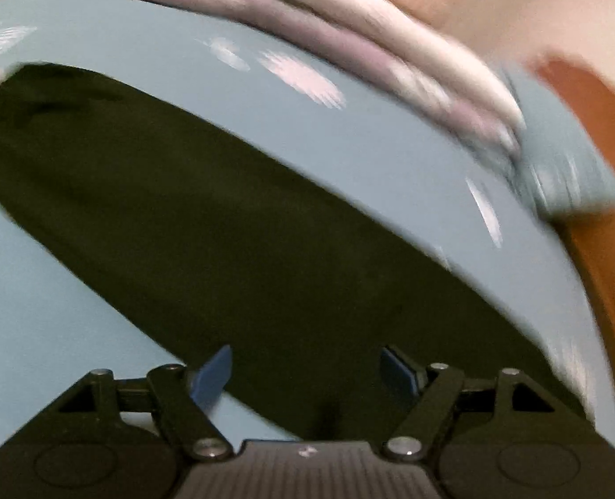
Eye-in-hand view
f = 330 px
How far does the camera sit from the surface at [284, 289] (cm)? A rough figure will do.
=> 23 cm.
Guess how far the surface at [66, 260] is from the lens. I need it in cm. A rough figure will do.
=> 16 cm.
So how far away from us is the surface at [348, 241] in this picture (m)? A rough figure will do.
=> 0.29 m.
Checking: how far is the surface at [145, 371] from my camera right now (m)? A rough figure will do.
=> 0.15 m.
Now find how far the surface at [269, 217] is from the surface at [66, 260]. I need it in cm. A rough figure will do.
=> 15 cm.
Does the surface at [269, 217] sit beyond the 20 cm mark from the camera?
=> Yep.
